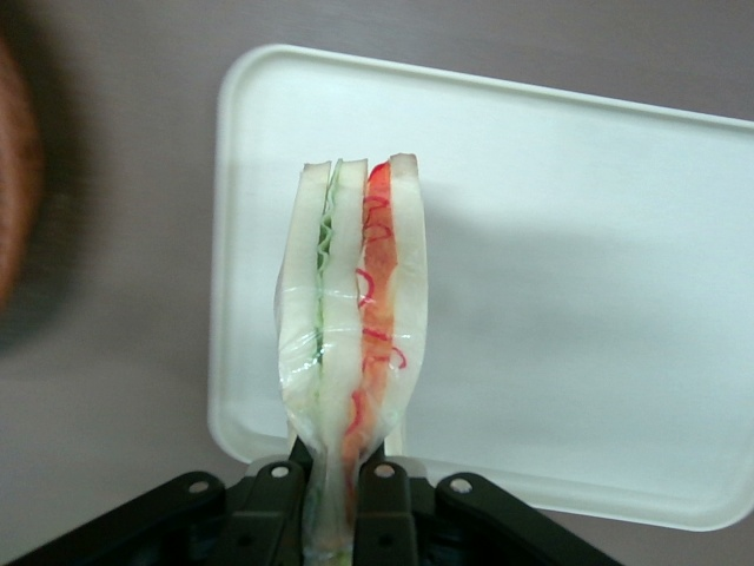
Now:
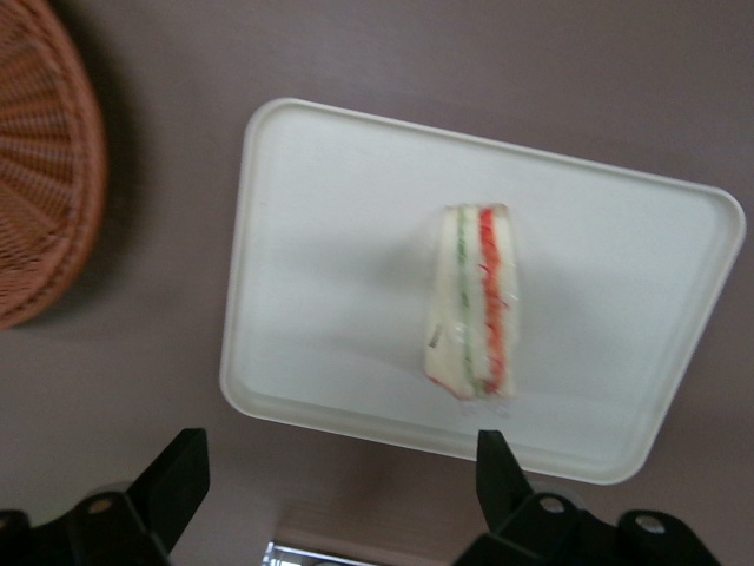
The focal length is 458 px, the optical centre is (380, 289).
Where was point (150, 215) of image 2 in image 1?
[104, 215]
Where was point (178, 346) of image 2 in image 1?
[156, 379]
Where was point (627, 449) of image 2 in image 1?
[733, 487]
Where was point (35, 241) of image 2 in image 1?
out of view
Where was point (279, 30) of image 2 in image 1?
out of view
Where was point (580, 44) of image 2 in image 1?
out of view
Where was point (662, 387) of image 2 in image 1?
out of view
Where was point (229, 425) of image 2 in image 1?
[226, 471]
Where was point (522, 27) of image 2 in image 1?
out of view
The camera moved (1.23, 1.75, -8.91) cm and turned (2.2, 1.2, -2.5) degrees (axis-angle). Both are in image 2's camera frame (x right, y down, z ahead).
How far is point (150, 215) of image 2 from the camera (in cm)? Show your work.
Match in image 1: (104, 215)
Lens distortion: small
Without the rotation = (104, 215) rotated by (-2.2, -1.2, 2.5) degrees = (96, 220)
Shift in x = 96 - 150 = -54 px
Pixels from centre = 96 - 380 = -284 px
Depth = (focal length * move right - pixels from centre * move ahead) / shift = (458 * 1.23 - (-284) * (-8.91)) / (-54) = (563.34 - 2530.44) / (-54) = -1967.1 / (-54) = 36.4 cm
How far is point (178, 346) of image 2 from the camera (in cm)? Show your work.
Match in image 1: (156, 379)
Lens distortion: small
Without the rotation = (156, 379) rotated by (-2.2, -1.2, 2.5) degrees = (138, 388)
Shift in y = 388 - 346 = 42 px
Pixels from centre = 388 - 289 = 99 px
Depth = (focal length * move down - pixels from centre * move ahead) / shift = (458 * 1.75 - 99 * (-8.91)) / 42 = (801.5 - (-882.09)) / 42 = 1683.59 / 42 = 40.1 cm
